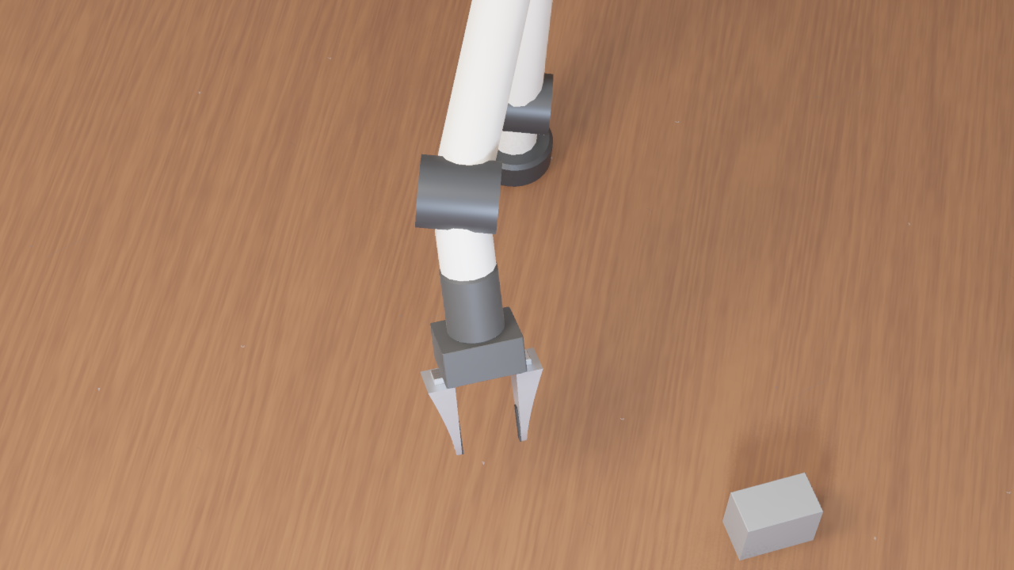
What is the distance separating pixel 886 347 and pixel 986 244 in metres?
0.173

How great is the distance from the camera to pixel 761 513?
7.001 ft

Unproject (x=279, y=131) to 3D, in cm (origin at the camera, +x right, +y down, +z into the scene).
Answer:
(-23.4, -15.7, 241.9)

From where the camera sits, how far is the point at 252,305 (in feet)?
7.530

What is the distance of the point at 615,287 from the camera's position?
2.334m

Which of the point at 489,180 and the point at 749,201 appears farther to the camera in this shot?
the point at 749,201

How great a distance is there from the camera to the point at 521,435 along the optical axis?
208.1 cm

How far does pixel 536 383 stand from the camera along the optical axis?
2044 millimetres

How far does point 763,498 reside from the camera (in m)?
2.143

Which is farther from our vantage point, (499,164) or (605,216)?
(605,216)

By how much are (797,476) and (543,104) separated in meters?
0.450

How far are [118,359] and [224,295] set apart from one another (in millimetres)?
123

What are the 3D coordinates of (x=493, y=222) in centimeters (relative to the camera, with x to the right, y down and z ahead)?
(-1.1, -5.1, 192.9)

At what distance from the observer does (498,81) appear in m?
1.946

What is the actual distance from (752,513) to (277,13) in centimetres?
77.7

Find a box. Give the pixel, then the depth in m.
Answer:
[772,516], 2.133 m

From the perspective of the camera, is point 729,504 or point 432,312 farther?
point 432,312

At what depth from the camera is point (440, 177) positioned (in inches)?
75.62
